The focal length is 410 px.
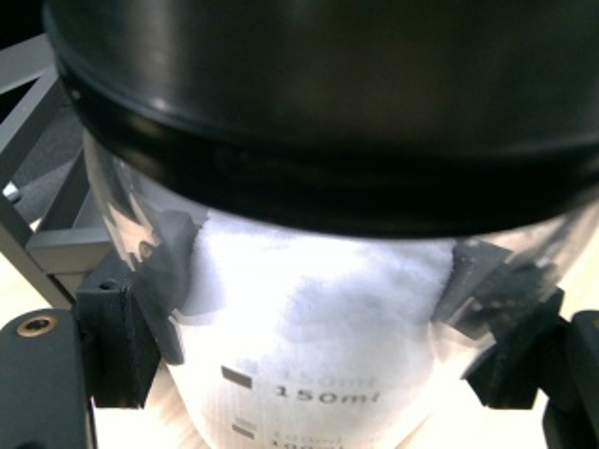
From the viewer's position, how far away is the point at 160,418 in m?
0.275

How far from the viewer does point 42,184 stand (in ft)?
5.103

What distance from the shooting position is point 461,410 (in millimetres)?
269

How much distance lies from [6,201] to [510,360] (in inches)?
7.49

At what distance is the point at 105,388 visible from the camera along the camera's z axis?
77mm

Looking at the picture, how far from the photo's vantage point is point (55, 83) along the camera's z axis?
0.701 feet

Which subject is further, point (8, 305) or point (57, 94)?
point (8, 305)

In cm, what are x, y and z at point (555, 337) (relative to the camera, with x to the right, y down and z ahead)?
(4.7, 2.1, 7.9)

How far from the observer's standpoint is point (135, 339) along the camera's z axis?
77 mm

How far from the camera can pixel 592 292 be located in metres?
0.326

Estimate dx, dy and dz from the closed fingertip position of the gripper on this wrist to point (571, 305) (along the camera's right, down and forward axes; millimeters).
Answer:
(202, 53, 205)

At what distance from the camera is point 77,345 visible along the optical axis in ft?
0.207

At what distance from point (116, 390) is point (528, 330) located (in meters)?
0.080

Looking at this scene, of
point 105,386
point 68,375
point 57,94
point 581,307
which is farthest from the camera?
point 581,307

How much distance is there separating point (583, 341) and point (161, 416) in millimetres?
276

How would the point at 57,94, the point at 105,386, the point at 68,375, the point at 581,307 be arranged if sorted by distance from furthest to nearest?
the point at 581,307 > the point at 57,94 > the point at 105,386 > the point at 68,375

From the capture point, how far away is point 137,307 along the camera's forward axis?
3.09 inches

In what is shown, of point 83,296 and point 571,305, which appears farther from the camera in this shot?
point 571,305

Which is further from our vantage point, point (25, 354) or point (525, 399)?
point (525, 399)

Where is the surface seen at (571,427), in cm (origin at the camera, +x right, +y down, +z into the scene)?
(4.6, 3.5, 7.3)

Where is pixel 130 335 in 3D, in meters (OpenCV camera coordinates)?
(-0.033, 0.021, 0.075)

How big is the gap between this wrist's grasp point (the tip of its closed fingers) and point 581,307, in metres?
0.296

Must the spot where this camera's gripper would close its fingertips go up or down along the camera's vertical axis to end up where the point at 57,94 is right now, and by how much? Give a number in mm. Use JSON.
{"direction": "up", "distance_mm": 80}

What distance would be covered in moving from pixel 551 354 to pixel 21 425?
0.283 ft

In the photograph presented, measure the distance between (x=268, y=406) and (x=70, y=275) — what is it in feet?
0.518

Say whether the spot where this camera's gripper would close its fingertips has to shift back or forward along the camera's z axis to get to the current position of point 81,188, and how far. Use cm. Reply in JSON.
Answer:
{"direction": "forward", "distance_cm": 11.3}

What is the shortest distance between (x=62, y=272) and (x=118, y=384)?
13.4 centimetres
